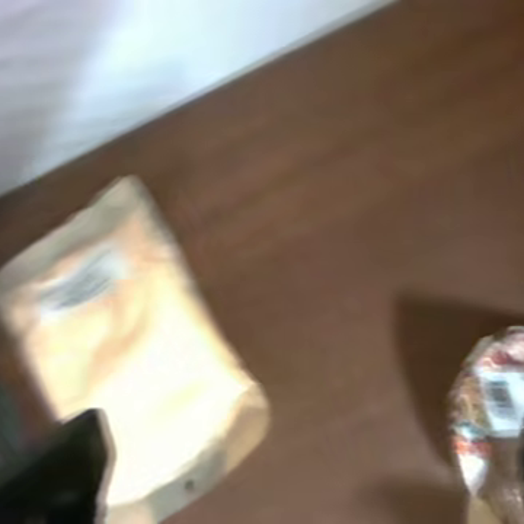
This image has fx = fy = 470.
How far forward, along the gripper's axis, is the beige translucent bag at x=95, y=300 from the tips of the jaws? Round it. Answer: 23 cm or so.
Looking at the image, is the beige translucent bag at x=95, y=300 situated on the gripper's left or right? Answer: From what I can see, left.
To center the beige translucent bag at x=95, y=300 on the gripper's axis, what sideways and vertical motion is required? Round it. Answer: Shift 17 cm left and 10 cm down.
